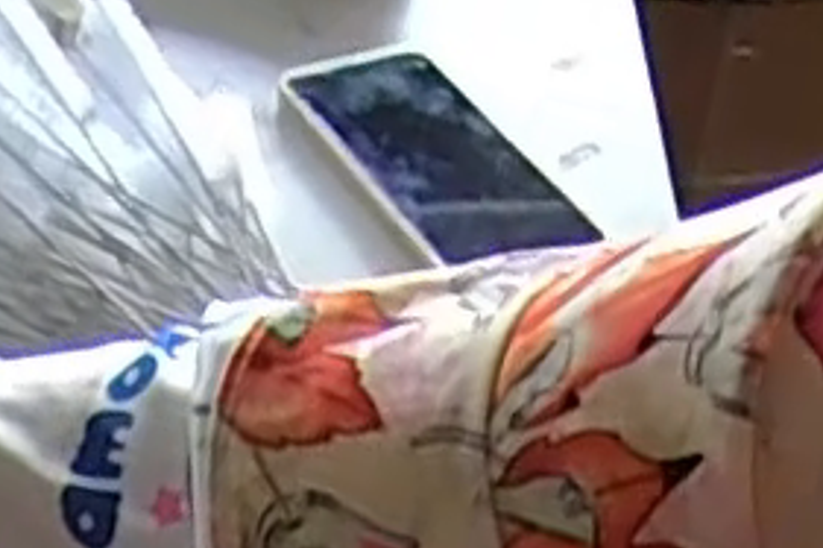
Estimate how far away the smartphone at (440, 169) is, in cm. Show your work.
Edge pixels: (283, 79), (600, 238)
Physical size parallel to the image plane ≈ 15.5 cm
Size in pixels = sqrt((600 - 283)^2 + (238 - 79)^2) = 355 px
Focal length ≈ 1730 px
Distance = focal length * physical size / size in pixels = 1730 * 15.5 / 355 = 75.5 cm
